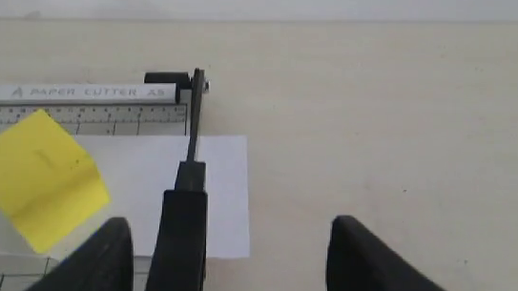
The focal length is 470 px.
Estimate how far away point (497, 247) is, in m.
0.38
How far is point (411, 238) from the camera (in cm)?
38.5
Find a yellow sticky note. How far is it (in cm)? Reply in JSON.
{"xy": [40, 178], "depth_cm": 30.3}
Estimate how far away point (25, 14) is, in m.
0.55
